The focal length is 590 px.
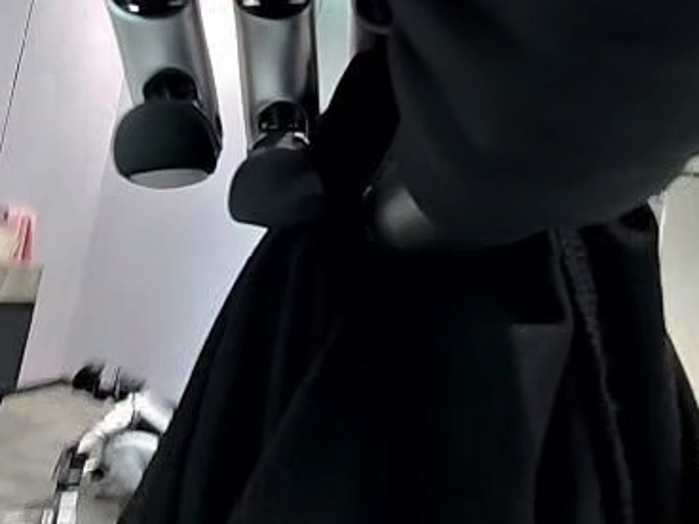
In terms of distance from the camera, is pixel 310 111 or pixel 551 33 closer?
pixel 551 33

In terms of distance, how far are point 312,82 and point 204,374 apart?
0.07 m

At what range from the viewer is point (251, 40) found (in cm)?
12.6

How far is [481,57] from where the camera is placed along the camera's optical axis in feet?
0.20

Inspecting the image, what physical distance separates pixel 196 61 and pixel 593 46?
96mm

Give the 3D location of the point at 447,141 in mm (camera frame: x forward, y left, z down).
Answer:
(71, -12, -15)

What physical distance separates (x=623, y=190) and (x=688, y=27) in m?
0.02

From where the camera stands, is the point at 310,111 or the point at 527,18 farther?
the point at 310,111

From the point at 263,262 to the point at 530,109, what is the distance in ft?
0.19

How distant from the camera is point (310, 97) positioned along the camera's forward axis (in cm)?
13.6

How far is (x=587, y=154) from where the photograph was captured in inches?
2.50

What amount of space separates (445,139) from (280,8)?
0.220 ft

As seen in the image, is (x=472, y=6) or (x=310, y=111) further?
(x=310, y=111)

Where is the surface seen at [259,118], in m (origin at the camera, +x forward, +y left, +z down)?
(0.135, 0.020, -0.032)

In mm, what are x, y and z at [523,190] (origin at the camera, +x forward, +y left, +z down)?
(70, -21, -9)

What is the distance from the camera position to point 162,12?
4.58 inches

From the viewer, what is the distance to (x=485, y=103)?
64 mm

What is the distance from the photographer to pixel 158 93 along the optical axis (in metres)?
0.13

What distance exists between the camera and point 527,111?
0.06 m

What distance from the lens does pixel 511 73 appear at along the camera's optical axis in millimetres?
60
